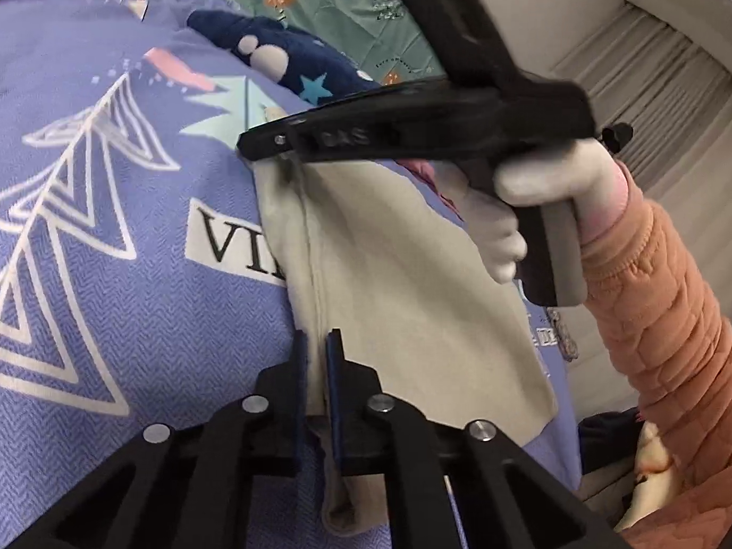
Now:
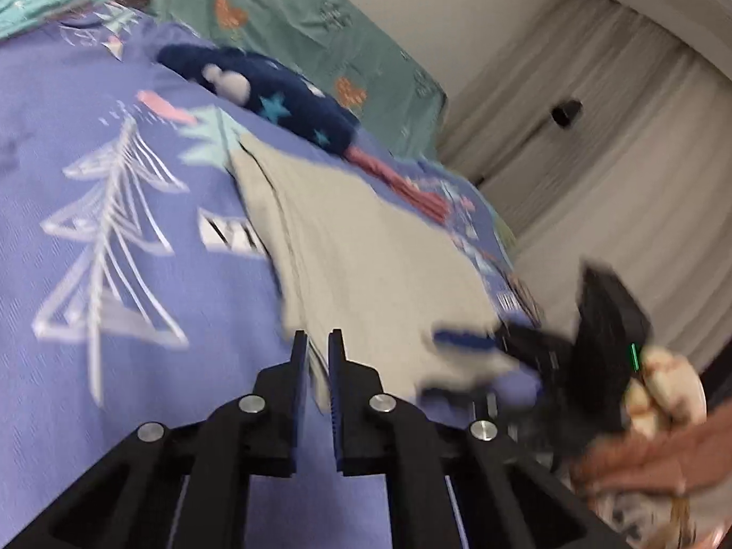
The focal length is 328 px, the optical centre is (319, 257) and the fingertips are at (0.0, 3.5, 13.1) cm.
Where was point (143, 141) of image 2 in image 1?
[135, 103]
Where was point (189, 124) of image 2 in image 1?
[204, 91]
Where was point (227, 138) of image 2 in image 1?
[250, 111]
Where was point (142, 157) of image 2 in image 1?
[127, 123]
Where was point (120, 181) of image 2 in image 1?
[78, 151]
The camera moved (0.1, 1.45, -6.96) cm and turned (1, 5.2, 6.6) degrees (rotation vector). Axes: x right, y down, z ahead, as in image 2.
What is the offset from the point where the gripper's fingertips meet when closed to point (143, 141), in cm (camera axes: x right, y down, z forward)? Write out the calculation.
Same point in image 1: (135, 103)
Lens distortion: too large to triangulate
Depth by eye: about 22.6 cm
Right of the camera: about -14.3 cm
Down from the camera: about -9.4 cm
From the fingertips = (right, down, depth) - fingertips = (-14.3, -9.4, 22.6) - (0.0, 3.5, 13.1) = (-14.3, -12.9, 9.5) cm
If I closed now, would that point be between the fingertips? no
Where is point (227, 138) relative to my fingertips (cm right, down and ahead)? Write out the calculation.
Same point in image 1: (250, 111)
Lens distortion: small
Corrected for the turn = (250, 111) rotated by (-1, -5.2, -6.6) degrees = (202, 125)
Shift in x = 202 - 227 = -25 px
Pixels from centre = 202 - 319 = -117 px
Depth = (focal length * move right - pixels from centre * move ahead) / shift = (328 * 0.1 - (-117) * (-6.96)) / (-25) = (32.8 - 814.32) / (-25) = -781.52 / (-25) = 31.3 cm
Right of the camera: about -9.4 cm
Down from the camera: about -12.2 cm
From the fingertips = (right, down, depth) - fingertips = (-9.4, -12.2, 31.3) - (0.0, 3.5, 13.1) = (-9.4, -15.7, 18.2) cm
If I closed now, would that point be between the fingertips? no
